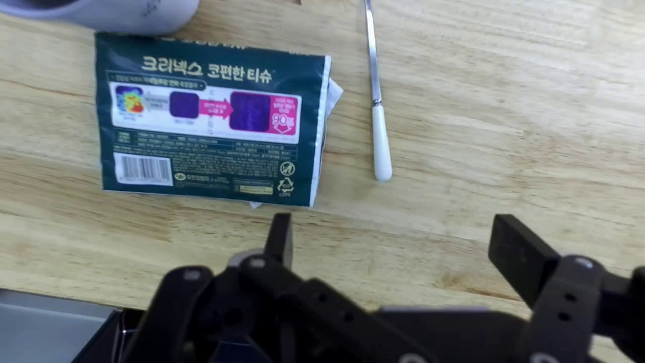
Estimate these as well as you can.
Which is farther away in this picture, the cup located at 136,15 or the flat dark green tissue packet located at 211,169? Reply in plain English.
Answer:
Measured from the camera, the farther of the cup located at 136,15 and the flat dark green tissue packet located at 211,169 is the flat dark green tissue packet.
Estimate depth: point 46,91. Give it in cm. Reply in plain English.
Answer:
By my estimate, point 46,91 is 27.7 centimetres from the camera.
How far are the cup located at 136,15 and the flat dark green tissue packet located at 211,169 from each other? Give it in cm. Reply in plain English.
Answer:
Between the cup located at 136,15 and the flat dark green tissue packet located at 211,169, the distance is 10.8 centimetres.
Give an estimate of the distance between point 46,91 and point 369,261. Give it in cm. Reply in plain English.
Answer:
As the crow flies, point 46,91 to point 369,261 is 29.0 centimetres.
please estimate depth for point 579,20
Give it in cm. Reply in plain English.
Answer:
Measured from the camera, point 579,20 is 28.1 centimetres away.
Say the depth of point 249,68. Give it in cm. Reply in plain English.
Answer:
By my estimate, point 249,68 is 25.1 centimetres from the camera.
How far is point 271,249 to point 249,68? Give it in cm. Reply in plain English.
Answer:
The distance separating point 271,249 and point 249,68 is roughly 16.3 centimetres.
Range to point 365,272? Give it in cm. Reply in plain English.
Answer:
Measured from the camera, point 365,272 is 33.3 centimetres away.
